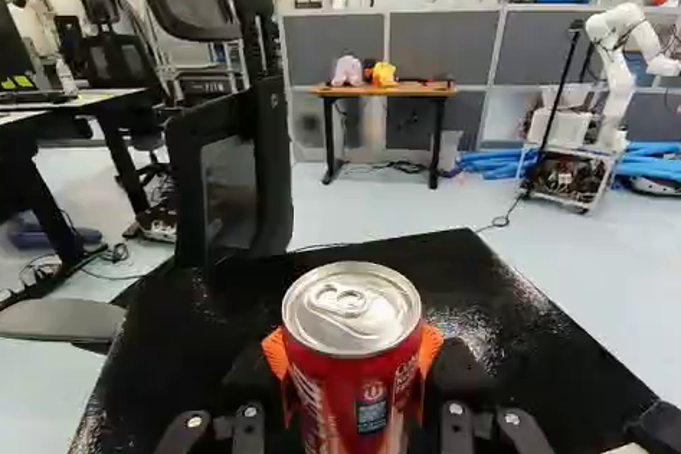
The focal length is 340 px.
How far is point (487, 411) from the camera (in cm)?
13.0
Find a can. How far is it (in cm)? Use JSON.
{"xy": [350, 313], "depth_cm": 13.6}
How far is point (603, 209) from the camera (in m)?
2.489
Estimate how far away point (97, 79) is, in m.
2.117
